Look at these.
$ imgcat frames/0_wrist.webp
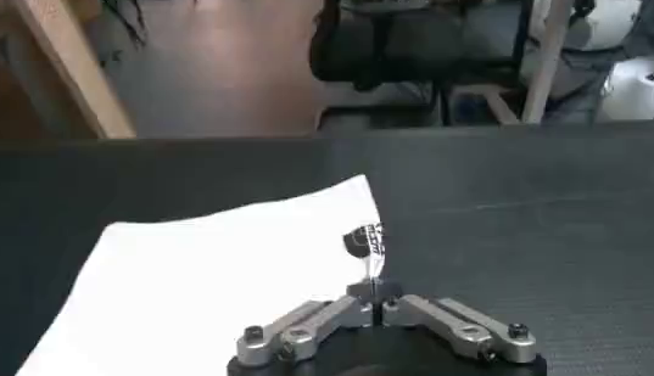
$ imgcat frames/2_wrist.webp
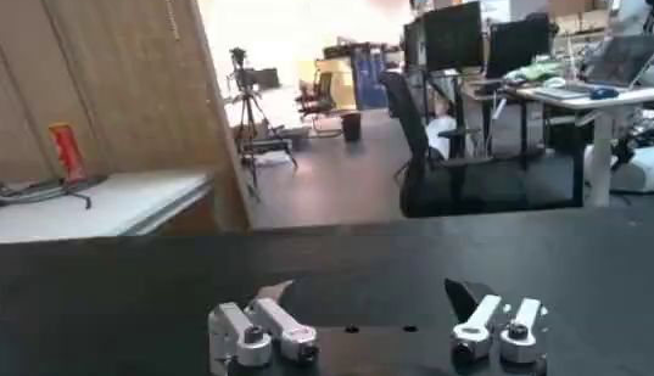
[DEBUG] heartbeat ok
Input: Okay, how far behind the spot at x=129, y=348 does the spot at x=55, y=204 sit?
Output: Roughly 83.4 cm
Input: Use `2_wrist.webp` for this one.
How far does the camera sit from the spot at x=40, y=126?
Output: Roughly 156.5 cm
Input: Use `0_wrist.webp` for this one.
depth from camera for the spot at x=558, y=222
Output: Roughly 23.1 cm
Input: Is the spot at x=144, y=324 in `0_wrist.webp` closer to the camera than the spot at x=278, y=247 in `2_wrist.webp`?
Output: Yes
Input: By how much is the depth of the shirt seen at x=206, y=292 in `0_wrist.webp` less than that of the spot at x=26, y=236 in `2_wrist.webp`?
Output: 76.0 cm
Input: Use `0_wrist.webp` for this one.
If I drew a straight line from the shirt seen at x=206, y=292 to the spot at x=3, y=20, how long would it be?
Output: Roughly 98.0 cm
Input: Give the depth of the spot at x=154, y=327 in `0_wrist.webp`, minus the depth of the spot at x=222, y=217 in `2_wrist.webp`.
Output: -117.7 cm
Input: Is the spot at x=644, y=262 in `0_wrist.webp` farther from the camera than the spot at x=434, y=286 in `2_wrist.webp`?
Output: No
